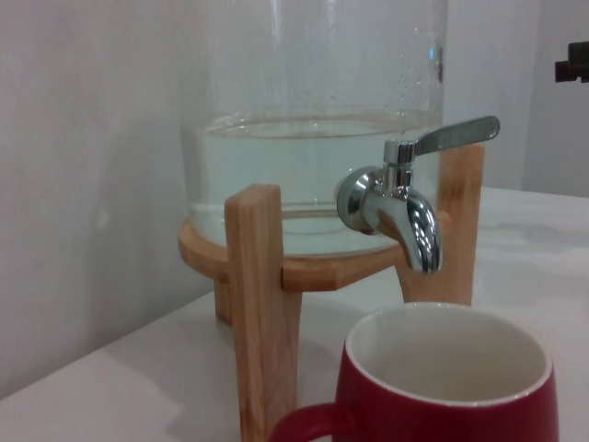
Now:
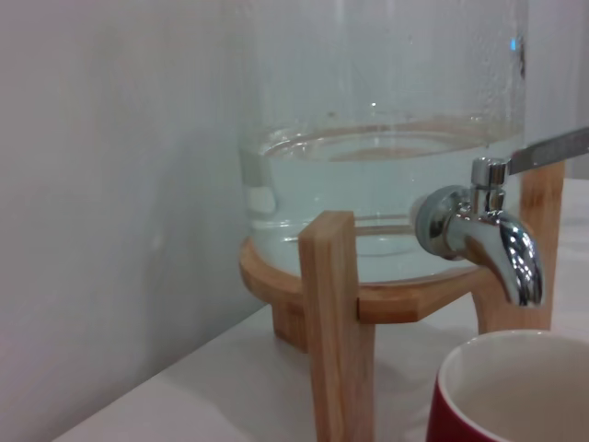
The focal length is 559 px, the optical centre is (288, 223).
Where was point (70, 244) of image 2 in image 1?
[14, 216]
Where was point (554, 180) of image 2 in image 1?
[474, 175]
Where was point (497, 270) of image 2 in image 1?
[402, 241]
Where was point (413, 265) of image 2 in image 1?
[335, 240]
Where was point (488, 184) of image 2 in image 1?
[397, 162]
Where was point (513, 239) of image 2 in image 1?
[417, 214]
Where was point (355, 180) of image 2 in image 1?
[284, 159]
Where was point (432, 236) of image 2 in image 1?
[350, 211]
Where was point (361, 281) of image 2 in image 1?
[286, 252]
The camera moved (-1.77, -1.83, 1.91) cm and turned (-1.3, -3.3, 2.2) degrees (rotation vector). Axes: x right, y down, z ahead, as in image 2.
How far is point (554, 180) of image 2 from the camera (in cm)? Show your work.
In image 1: (474, 175)
Lens distortion: small
With the camera's turn undone = (474, 175) rotated by (1.3, 3.3, -2.2) degrees = (509, 153)
Disparity in x = 509 − 554 = -45 px
Pixels from centre = 509 − 288 = 221 px
Depth = (focal length × move right − pixels from centre × move ahead) ÷ disparity = (559 × (-1.77) − 221 × 1.91) ÷ (-45) = (-989.43 − 422.11) ÷ (-45) = -1411.54 ÷ (-45) = 31.4 cm
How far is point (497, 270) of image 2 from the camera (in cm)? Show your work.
In image 1: (402, 241)
Lens distortion: small
With the camera's turn undone = (402, 241) rotated by (1.3, 3.3, -2.2) degrees = (436, 223)
Disparity in x = 436 − 497 = -61 px
Pixels from centre = 436 − 288 = 148 px
Depth = (focal length × move right − pixels from centre × move ahead) ÷ disparity = (559 × (-1.77) − 148 × 1.91) ÷ (-61) = (-989.43 − 282.68) ÷ (-61) = -1272.11 ÷ (-61) = 20.9 cm
